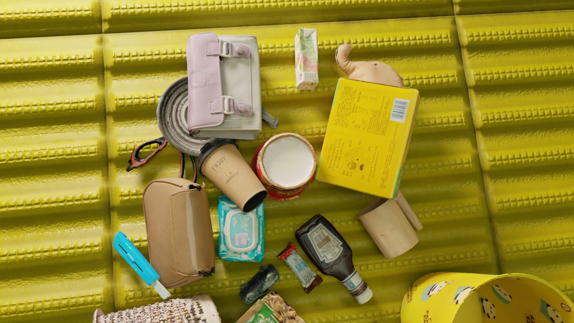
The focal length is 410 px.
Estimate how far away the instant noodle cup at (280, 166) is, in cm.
82.1
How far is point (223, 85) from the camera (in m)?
0.77
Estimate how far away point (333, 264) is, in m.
0.81
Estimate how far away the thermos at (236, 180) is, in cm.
80.0
